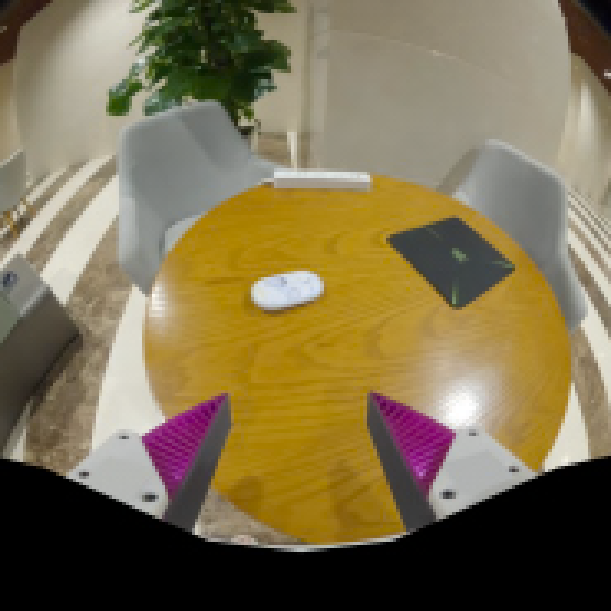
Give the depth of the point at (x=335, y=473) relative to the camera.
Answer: 27.6 centimeters
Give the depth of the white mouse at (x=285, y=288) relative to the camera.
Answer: 41.4 centimeters
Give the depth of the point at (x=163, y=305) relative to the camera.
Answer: 41.0 centimeters
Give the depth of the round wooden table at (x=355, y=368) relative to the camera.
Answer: 36.2 centimeters
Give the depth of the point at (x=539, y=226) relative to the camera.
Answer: 91.3 centimeters
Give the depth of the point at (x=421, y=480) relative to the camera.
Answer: 7.9 centimeters
